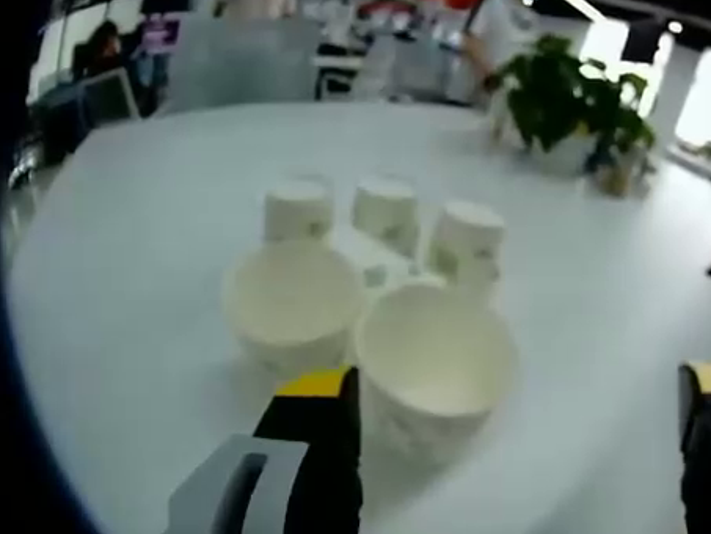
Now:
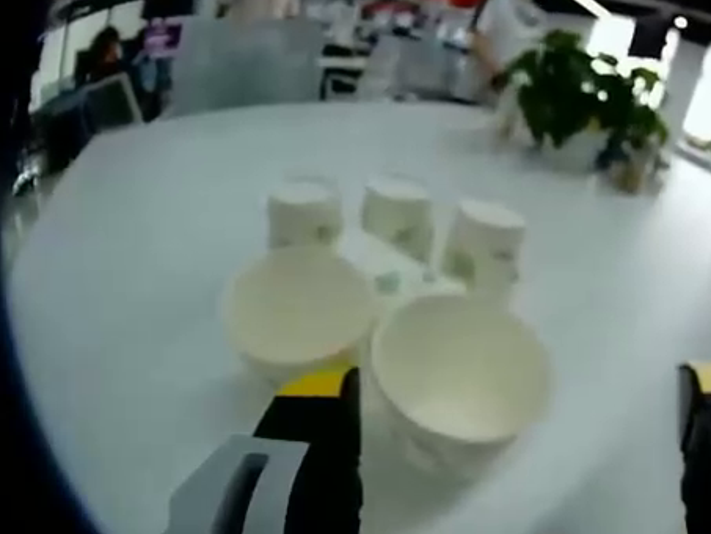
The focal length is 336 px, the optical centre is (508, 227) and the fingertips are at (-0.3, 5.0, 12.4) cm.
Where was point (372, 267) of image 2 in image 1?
[361, 261]
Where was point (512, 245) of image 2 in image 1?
[491, 244]
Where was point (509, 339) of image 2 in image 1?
[480, 327]
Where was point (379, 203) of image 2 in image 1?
[368, 201]
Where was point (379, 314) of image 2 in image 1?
[364, 303]
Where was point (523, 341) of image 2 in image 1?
[493, 329]
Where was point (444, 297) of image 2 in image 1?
[425, 288]
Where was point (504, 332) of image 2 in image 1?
[476, 320]
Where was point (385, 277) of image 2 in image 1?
[373, 270]
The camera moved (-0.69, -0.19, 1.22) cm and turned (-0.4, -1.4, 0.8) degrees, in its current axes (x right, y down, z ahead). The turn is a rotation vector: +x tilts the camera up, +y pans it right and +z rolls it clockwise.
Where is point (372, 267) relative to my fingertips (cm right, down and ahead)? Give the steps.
In image 1: (361, 261)
Lens distortion: small
With the camera's turn undone = (361, 261) rotated by (0.4, 1.4, -0.8) degrees = (371, 260)
Parallax in y = 260 − 267 = -7 px, too small to triangulate
Estimated depth ≈ 18.3 cm
Right of the camera ≈ -7.9 cm
Down from the camera ≈ 2.3 cm
From the fingertips = (right, down, depth) − fingertips = (-7.9, 2.3, 18.3) − (-0.3, 5.0, 12.4) = (-7.6, -2.7, 5.9) cm
Is that point where the fingertips would close? no
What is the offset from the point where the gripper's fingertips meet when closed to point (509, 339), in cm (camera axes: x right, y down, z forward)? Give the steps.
In image 1: (480, 327)
Lens distortion: too large to triangulate
Estimated depth ≈ 13.9 cm
Right of the camera ≈ 0.0 cm
Down from the camera ≈ 4.8 cm
From the fingertips = (right, down, depth) − fingertips = (0.0, 4.8, 13.9) − (-0.3, 5.0, 12.4) = (0.3, -0.2, 1.5) cm
Is that point where the fingertips would close? maybe
